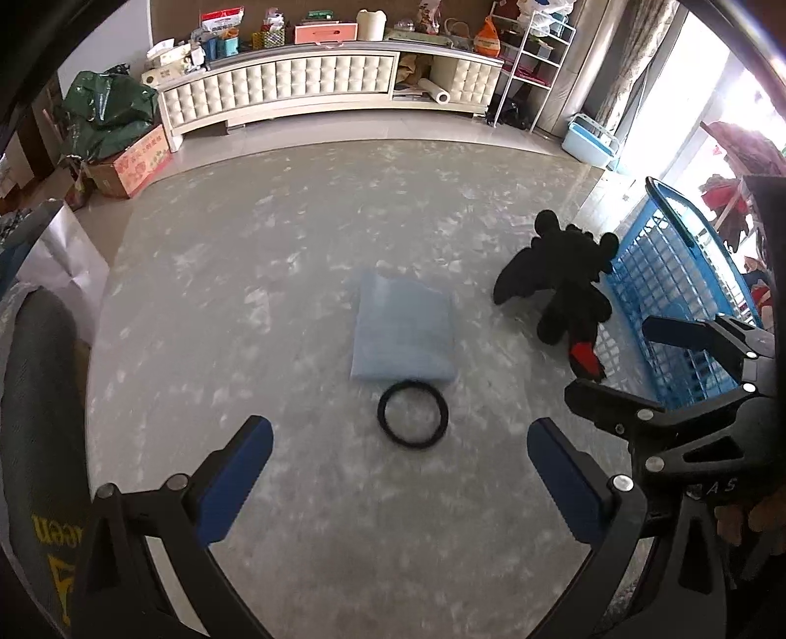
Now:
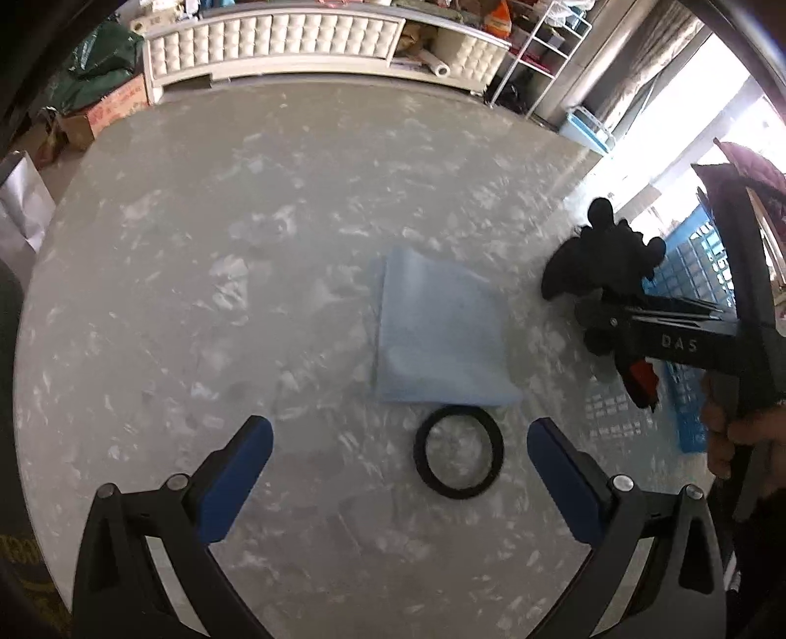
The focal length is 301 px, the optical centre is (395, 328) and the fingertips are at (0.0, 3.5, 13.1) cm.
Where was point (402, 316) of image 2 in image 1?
[371, 321]
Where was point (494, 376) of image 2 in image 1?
[440, 359]
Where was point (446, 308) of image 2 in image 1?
[404, 314]
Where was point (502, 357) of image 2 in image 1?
[448, 346]
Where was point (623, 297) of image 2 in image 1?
[573, 293]
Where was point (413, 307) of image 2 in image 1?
[379, 315]
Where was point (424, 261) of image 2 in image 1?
[389, 283]
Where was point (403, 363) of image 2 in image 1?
[370, 353]
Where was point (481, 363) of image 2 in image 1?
[430, 351]
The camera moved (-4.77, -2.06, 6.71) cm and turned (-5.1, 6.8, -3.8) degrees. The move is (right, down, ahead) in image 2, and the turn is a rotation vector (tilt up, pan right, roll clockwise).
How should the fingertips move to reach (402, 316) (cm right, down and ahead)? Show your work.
Same point in image 1: (371, 321)
Lens distortion: small
Without the rotation = (371, 321) rotated by (5.1, -6.8, 3.8) degrees = (336, 291)
Shift in x = 336 - 402 = -66 px
Pixels from centre = 336 - 395 = -59 px
Depth = (focal length * move right - pixels from centre * move ahead) / shift = (301 * (-4.77) - (-59) * 6.71) / (-66) = (-1435.77 - (-395.89)) / (-66) = -1039.88 / (-66) = 15.8 cm
Right of the camera = (x - centre x) * depth / focal length = (402 - 395) * 15.8 / 301 = 0.4 cm
Down from the camera = (y - centre y) * depth / focal length = (316 - 328) * 15.8 / 301 = -0.6 cm
From the fingertips = (right, down, depth) - fingertips = (0.4, -0.6, 15.8) - (0.0, 3.5, 13.1) = (0.4, -4.1, 2.7) cm
Between the fingers? no
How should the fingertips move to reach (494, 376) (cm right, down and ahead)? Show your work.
Same point in image 1: (440, 359)
Lens distortion: small
Without the rotation = (440, 359) rotated by (5.1, -6.8, 3.8) degrees = (403, 334)
Shift in x = 403 - 494 = -91 px
Pixels from centre = 403 - 395 = 8 px
Depth = (focal length * move right - pixels from centre * move ahead) / shift = (301 * (-4.77) - 8 * 6.71) / (-91) = (-1435.77 - 53.68) / (-91) = -1489.45 / (-91) = 16.4 cm
Right of the camera ≈ 5.7 cm
Down from the camera ≈ 2.8 cm
From the fingertips = (right, down, depth) - fingertips = (5.7, 2.8, 16.4) - (0.0, 3.5, 13.1) = (5.7, -0.7, 3.3) cm
Between the fingers? no
